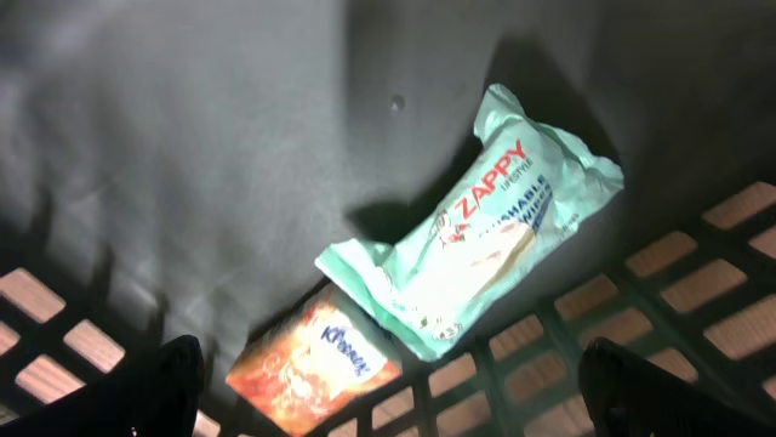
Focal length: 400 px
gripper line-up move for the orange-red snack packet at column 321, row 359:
Left 3.1 cm, down 6.7 cm
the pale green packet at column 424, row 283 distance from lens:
15.8 cm
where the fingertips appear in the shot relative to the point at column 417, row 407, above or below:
Above
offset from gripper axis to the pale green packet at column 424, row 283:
Right 1.4 cm, down 2.0 cm
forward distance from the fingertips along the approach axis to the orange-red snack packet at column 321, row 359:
6.5 cm
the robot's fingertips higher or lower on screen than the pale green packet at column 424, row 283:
Lower
